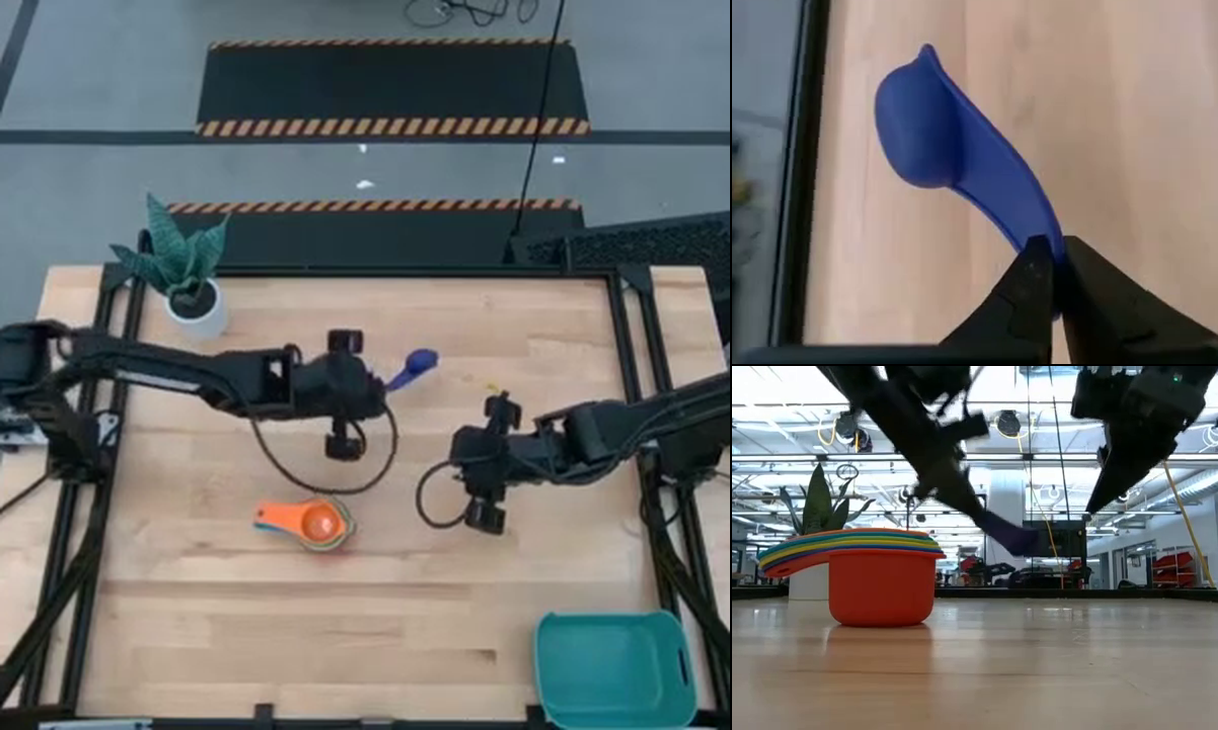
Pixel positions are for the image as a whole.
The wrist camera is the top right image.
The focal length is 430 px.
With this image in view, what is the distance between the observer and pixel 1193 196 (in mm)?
169

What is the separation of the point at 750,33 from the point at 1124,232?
3193 mm

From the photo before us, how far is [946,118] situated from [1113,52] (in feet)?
0.387

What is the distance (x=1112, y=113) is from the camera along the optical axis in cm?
20.0

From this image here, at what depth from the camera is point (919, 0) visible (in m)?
0.316

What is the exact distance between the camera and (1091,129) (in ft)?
0.676

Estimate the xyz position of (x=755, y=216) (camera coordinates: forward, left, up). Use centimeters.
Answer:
(239.3, 117.7, -18.8)

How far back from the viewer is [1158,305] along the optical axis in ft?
0.217

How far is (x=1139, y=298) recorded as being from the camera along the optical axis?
0.227 ft

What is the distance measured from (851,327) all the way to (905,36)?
8.19 inches

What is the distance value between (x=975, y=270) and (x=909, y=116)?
0.123 m

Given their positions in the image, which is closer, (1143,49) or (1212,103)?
(1212,103)

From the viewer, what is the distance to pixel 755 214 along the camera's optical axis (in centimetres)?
239.2

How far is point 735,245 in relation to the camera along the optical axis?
2.324 meters

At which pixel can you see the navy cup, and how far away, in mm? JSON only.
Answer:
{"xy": [954, 145], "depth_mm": 134}

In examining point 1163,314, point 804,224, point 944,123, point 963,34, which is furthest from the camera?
point 804,224

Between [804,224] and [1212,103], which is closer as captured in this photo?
[1212,103]

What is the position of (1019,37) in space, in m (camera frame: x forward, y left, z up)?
(0.248, -0.026, 0.085)
